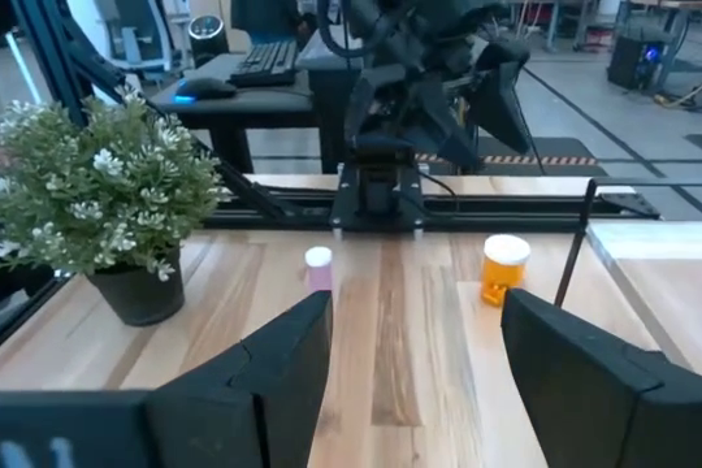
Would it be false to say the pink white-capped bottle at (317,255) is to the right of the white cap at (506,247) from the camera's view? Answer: yes
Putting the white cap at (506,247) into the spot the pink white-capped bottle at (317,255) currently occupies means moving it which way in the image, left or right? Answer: left
